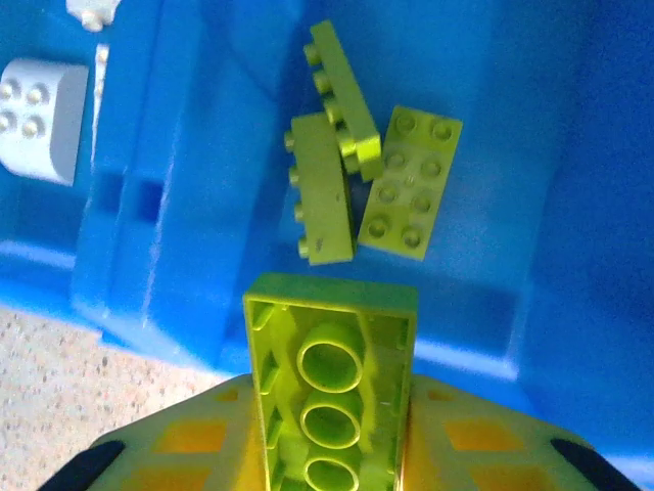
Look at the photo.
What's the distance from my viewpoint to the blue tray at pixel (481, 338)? 0.197 m
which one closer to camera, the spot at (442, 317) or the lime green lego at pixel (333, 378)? The lime green lego at pixel (333, 378)
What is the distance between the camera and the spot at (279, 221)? 0.202 m
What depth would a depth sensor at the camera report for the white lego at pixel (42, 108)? 0.198 m
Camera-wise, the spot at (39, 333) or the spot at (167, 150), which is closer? The spot at (167, 150)
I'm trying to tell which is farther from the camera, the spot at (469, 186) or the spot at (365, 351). The spot at (469, 186)
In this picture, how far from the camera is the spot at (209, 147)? 0.117 m
